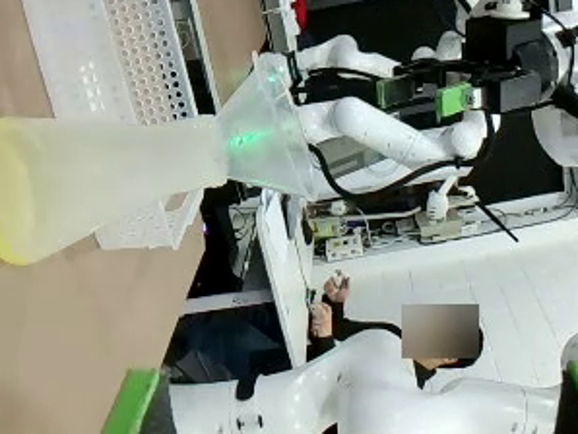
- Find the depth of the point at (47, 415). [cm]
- ~48.1 cm.
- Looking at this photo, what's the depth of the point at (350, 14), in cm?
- ~444.2 cm.
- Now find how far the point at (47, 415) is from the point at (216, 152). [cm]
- ~23.2 cm.
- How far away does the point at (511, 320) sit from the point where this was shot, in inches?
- ~160.4 in.
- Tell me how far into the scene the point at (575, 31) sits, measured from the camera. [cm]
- ~63.9 cm.
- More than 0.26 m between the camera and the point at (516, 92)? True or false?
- True.
